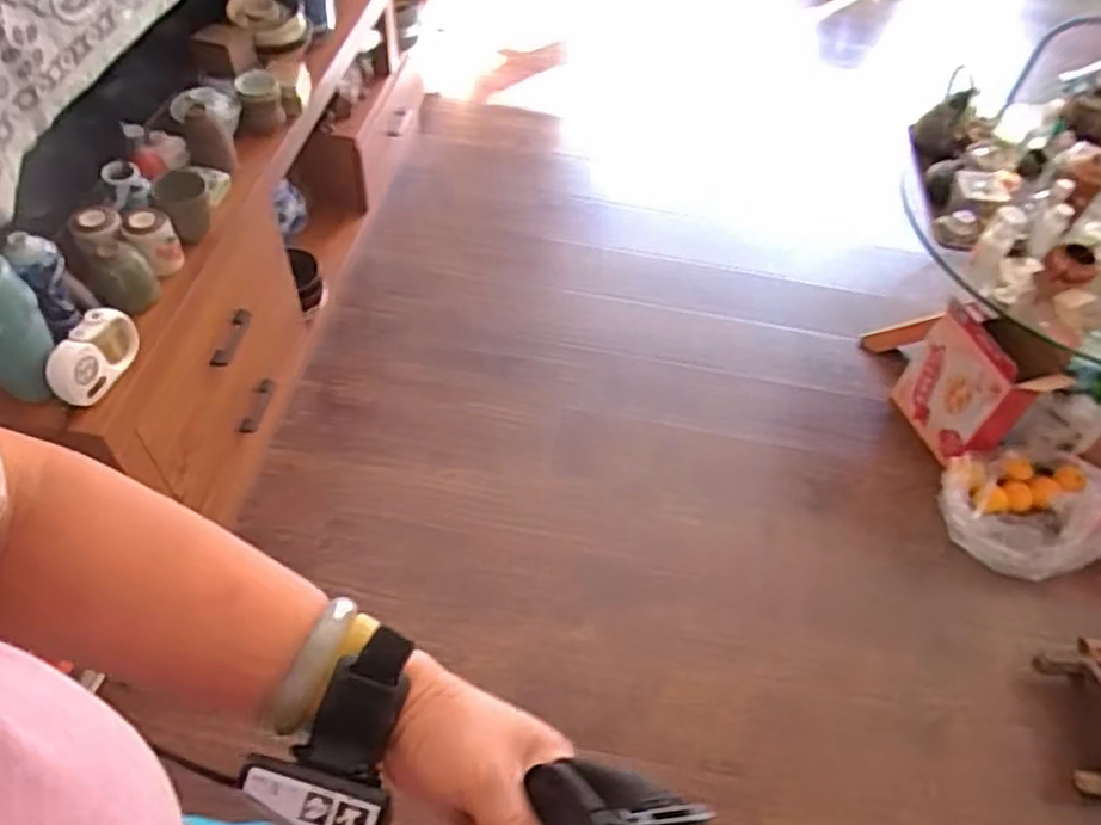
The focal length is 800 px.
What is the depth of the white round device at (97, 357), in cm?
99.6
